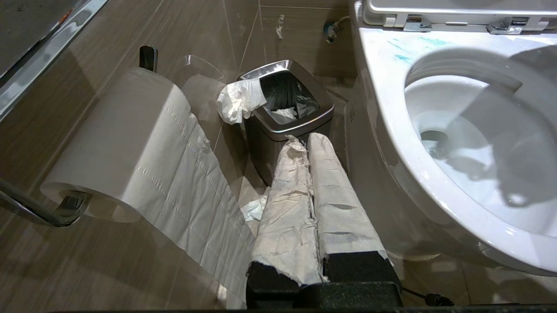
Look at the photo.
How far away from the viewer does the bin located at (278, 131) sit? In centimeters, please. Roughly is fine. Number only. 60
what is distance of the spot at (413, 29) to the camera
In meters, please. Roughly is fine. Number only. 0.58
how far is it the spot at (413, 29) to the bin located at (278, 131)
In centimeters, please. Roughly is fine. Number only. 34
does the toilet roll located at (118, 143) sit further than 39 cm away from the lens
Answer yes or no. no
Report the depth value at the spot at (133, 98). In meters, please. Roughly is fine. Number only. 0.20
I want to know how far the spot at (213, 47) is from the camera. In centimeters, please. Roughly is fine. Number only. 55
